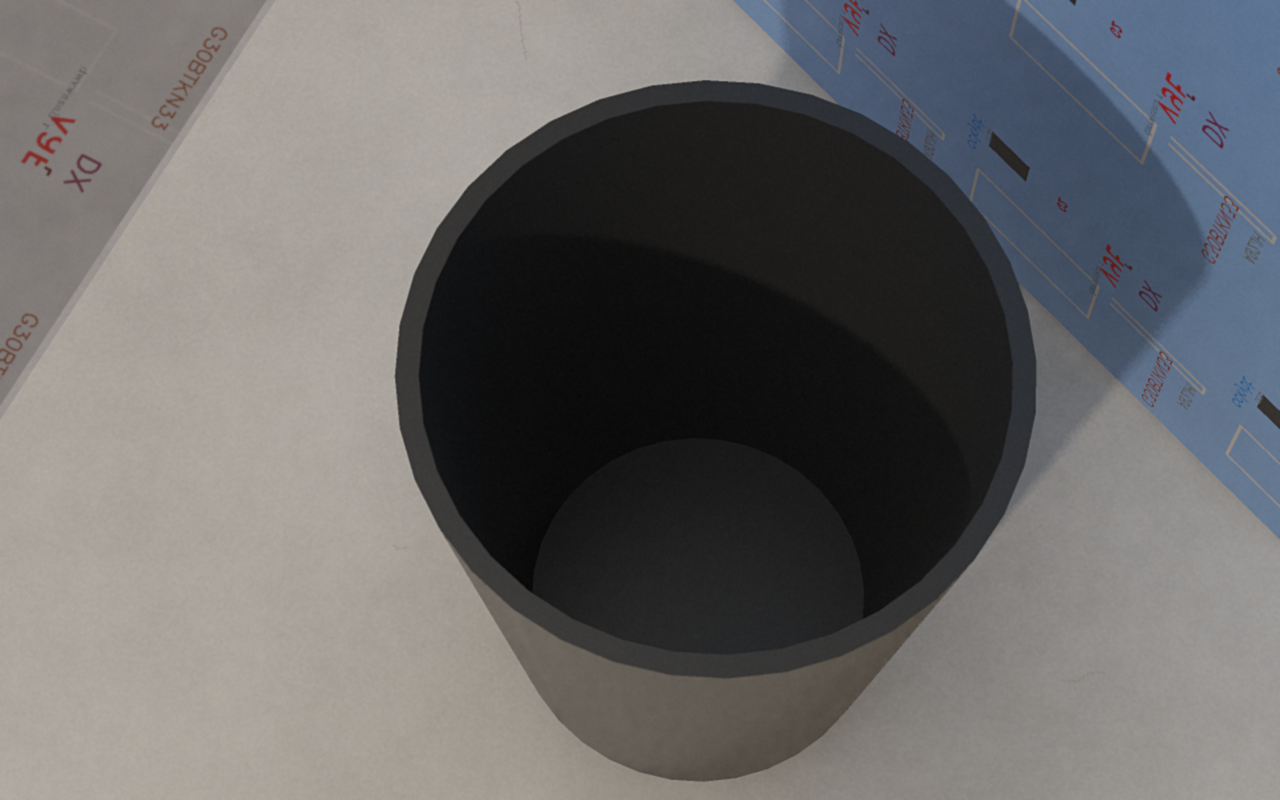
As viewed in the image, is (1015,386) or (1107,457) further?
(1107,457)

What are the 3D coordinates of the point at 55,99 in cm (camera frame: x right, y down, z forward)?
(-27.5, -14.1, 155.6)

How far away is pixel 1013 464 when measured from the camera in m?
0.410

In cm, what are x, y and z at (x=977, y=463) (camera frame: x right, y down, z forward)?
(4.4, 0.8, 42.9)

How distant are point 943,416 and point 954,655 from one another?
65 millimetres

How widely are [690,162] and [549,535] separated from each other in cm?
8.5

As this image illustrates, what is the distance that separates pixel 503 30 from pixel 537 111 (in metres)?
0.016

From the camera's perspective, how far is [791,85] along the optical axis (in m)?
0.536

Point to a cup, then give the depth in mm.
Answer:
(713, 411), 502 mm

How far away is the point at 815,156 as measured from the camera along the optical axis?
43.4 cm

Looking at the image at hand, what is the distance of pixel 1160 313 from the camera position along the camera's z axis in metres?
0.487

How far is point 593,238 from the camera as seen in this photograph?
45.0 centimetres

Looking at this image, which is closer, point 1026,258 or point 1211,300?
point 1211,300

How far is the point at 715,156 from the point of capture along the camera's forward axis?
0.439 meters

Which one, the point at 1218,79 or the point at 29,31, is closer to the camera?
the point at 1218,79

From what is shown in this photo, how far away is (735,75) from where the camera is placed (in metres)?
0.537

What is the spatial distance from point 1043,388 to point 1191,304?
46 mm

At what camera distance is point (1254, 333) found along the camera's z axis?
0.466 m
